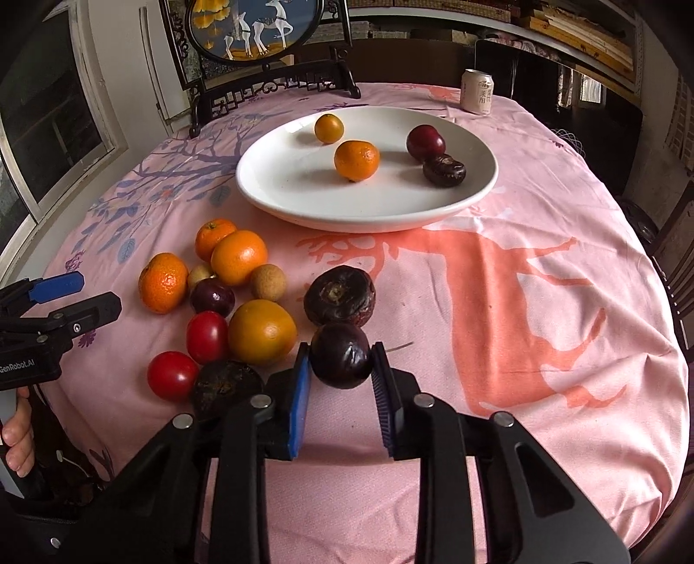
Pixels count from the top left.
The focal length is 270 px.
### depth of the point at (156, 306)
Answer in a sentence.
The point at (156, 306) is at a depth of 15.3 cm.

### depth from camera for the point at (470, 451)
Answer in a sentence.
Along the camera's viewing axis, the point at (470, 451) is 6.3 cm out.

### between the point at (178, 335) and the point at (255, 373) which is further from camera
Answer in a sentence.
Of the point at (178, 335) and the point at (255, 373), the one sitting further away is the point at (178, 335).

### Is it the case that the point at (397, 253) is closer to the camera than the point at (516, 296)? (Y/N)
N.

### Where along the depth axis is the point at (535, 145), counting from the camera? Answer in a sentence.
From where the picture was taken, the point at (535, 145) is about 28.7 cm away.

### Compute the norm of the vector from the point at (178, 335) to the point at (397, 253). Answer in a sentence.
The distance of the point at (178, 335) from the point at (397, 253) is about 16.4 cm.

